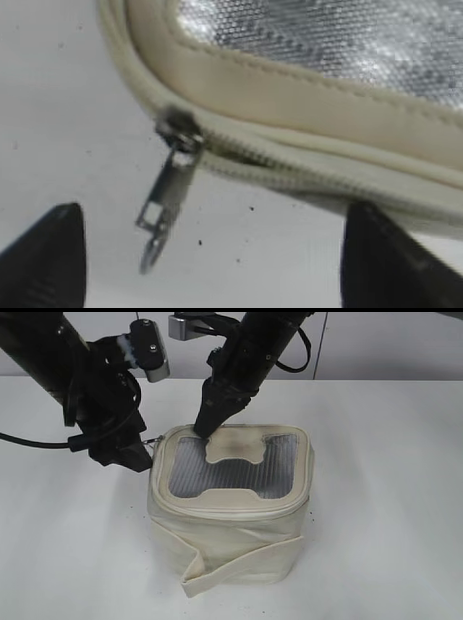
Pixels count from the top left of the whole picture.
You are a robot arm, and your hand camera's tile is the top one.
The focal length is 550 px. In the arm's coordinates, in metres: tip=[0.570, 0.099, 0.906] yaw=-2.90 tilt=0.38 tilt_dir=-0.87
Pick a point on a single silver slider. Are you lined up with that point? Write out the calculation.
Single silver slider: pixel (178, 125)
Going straight down, the gripper lands at: (256, 156)
Error right in the image ≈ -0.006 m
Error up in the image ≈ 0.025 m
Image right, in the arm's axes = (cos(yaw), sin(yaw)) = (cos(-2.90), sin(-2.90)) = (-0.971, -0.239)
Image up, in the arm's axes = (-sin(yaw), cos(yaw)) = (0.239, -0.971)
Move = error right × image right + error up × image up = -0.006 × (-0.971, -0.239) + 0.025 × (0.239, -0.971) = (0.012, -0.023) m
New position = tip + move = (0.570, 0.099) + (0.012, -0.023) = (0.582, 0.076) m
Distance to move = √(0.012² + (-0.023)²) = 0.026 m
Lined up (within 0.02 m)? 0.026 ≥ 0.02, so no
